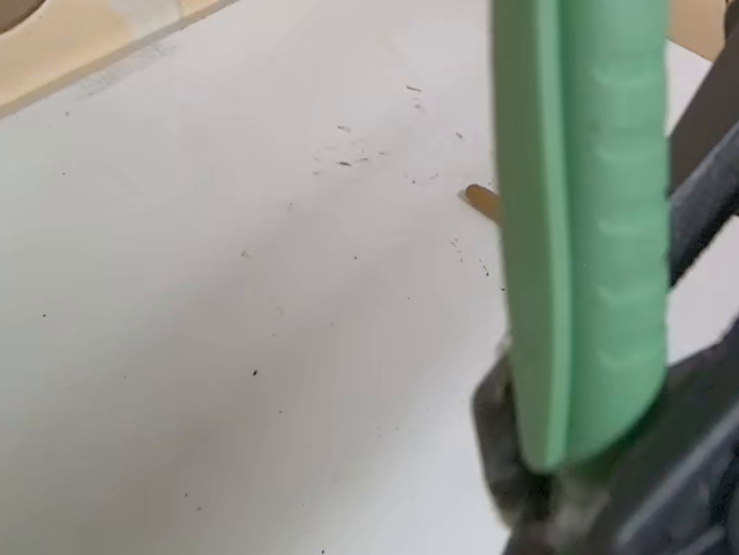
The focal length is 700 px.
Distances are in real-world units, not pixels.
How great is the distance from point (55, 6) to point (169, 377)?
1.057 feet

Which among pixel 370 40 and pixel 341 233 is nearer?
pixel 341 233

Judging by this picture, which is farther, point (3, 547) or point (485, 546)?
point (3, 547)

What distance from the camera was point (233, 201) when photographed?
1.820ft

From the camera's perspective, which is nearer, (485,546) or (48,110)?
(485,546)

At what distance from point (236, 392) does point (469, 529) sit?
0.156 m

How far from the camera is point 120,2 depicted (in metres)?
0.666

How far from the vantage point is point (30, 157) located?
59.5 cm

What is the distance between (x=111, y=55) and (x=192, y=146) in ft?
0.491

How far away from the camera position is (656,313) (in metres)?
0.060

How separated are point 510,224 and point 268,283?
1.498 feet

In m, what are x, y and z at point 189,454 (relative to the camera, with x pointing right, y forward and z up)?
(-0.087, 0.453, -0.085)

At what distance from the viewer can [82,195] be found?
0.570m

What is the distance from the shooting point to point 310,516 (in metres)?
0.423

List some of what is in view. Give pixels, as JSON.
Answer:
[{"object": "green pen cap", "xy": [581, 134]}]

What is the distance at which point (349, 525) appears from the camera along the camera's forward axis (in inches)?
16.41

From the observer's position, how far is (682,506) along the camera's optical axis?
0.062 metres

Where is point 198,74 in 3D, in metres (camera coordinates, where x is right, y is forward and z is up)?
(-0.133, 0.639, 0.160)
